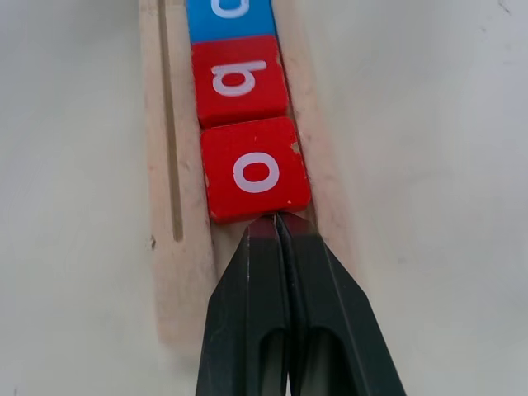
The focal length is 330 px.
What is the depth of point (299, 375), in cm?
6.2
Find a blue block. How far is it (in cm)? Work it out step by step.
Location: (215, 20)
Opposite edges: (188, 22), (272, 13)
Span in the image = sqrt((272 - 188)^2 + (22 - 13)^2) = 84 px
Actual span ≈ 3.0 cm
Distance = focal length * actual span / span in the image = 330 * 3.0 / 84 = 11.8 cm
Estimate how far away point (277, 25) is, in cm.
11.9
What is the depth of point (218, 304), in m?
0.063
